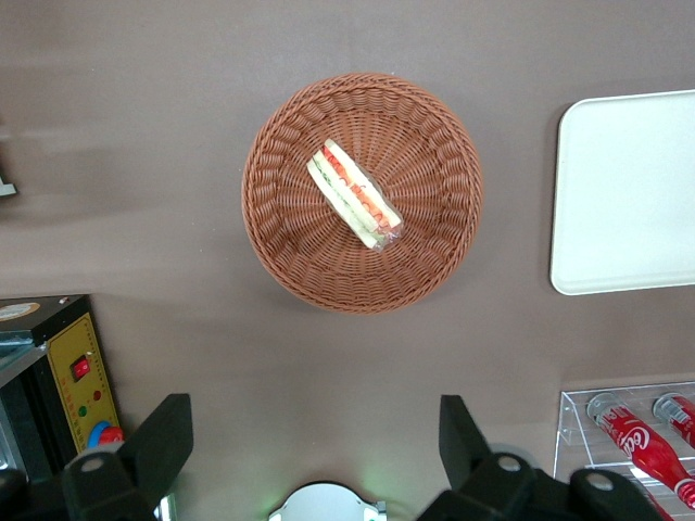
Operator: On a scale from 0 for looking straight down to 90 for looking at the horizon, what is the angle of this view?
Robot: 17 degrees
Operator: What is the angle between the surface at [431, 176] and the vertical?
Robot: 86 degrees
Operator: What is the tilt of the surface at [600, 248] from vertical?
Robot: 90 degrees
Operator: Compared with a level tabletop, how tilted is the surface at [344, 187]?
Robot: 42 degrees
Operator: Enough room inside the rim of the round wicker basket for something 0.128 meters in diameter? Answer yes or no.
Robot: yes
